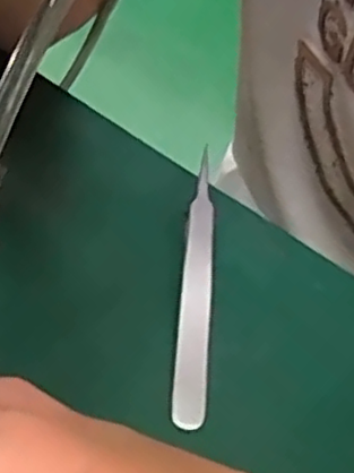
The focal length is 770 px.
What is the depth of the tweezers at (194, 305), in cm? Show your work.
Opposite edges: (205, 147), (191, 430)
True size across the view: about 9.1 cm
Size in the image = sqrt((205 - 191)^2 + (430 - 147)^2) = 283 px
Depth = focal length * true size / size in the image = 770 * 9.1 / 283 = 24.8 cm
